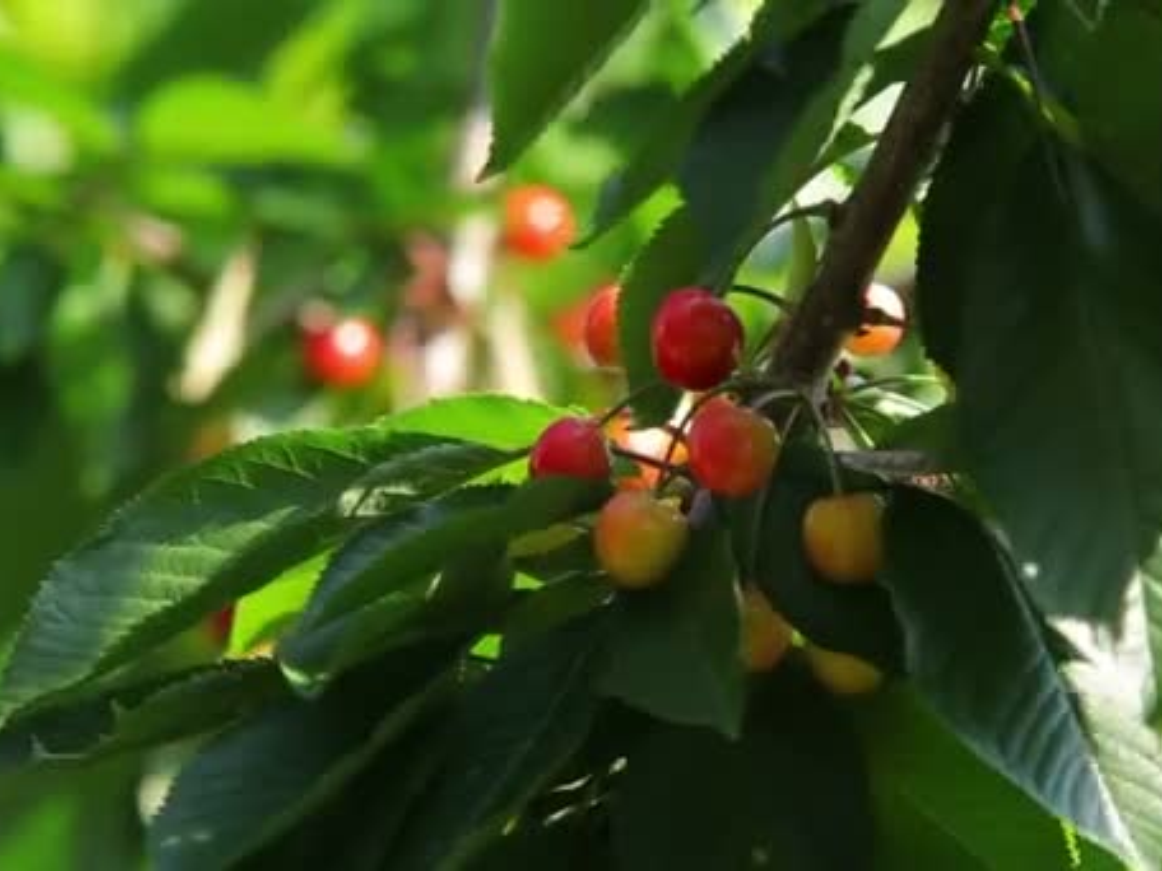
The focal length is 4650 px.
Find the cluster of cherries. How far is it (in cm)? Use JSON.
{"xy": [714, 469], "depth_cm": 91.4}
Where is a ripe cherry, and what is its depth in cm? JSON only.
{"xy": [696, 339], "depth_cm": 95.3}
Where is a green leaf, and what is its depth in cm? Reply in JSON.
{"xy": [1099, 421], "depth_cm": 85.8}
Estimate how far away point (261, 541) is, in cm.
94.1
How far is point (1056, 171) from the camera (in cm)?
89.5
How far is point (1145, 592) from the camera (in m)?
0.84
